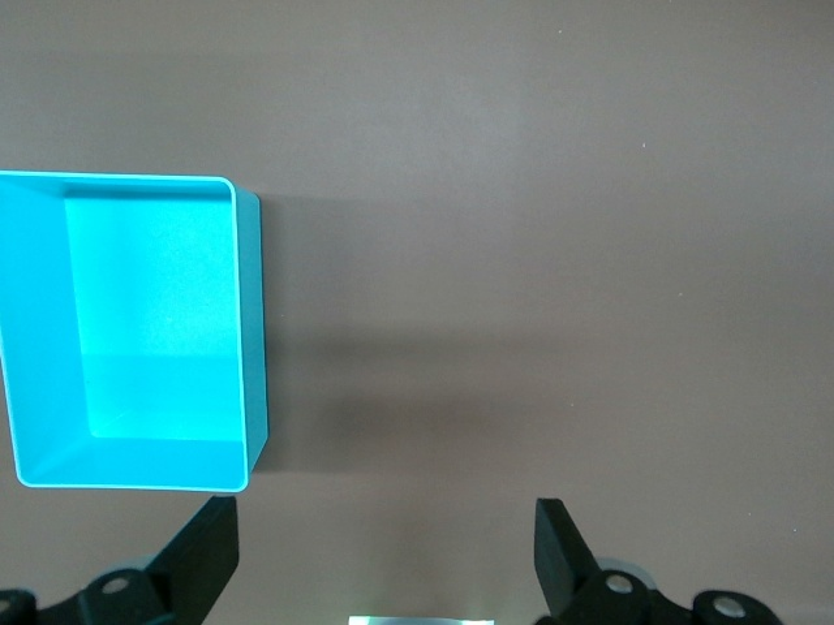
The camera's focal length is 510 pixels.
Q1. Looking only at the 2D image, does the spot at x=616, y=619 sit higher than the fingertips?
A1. nope

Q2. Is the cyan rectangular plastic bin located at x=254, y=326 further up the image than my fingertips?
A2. yep

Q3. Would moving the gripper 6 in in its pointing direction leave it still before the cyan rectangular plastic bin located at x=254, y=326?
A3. yep

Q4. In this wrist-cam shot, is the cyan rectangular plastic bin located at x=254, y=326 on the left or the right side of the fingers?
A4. left

